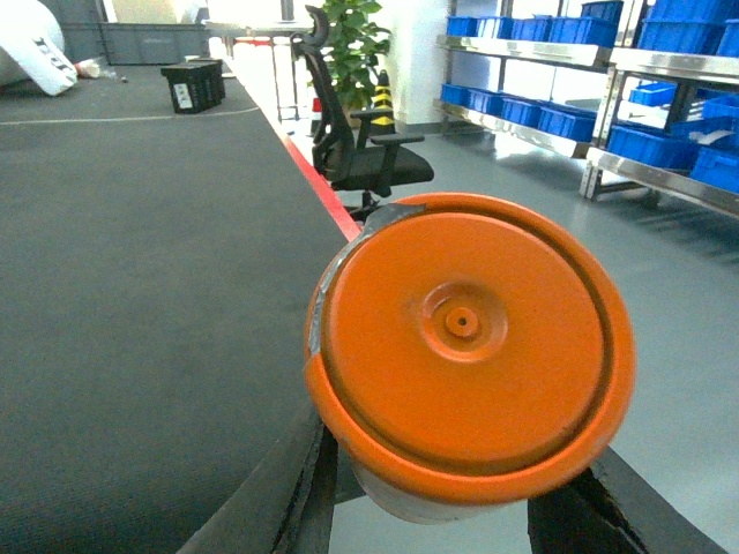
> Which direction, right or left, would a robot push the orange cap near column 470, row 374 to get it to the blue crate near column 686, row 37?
right
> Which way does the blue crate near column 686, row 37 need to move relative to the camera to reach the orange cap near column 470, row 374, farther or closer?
closer
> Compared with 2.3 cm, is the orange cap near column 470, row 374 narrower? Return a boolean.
False
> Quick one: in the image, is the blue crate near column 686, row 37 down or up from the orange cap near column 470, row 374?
up
